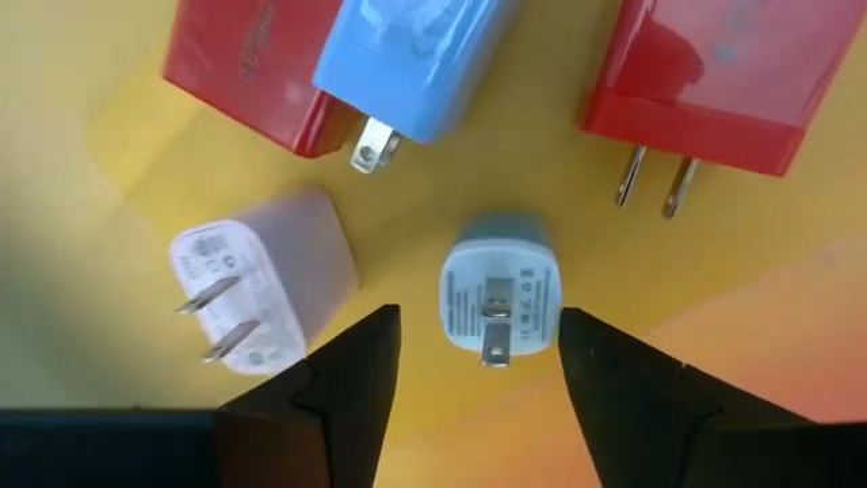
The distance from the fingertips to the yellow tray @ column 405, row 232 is 5 cm.
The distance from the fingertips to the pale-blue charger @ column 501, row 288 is 1 cm.
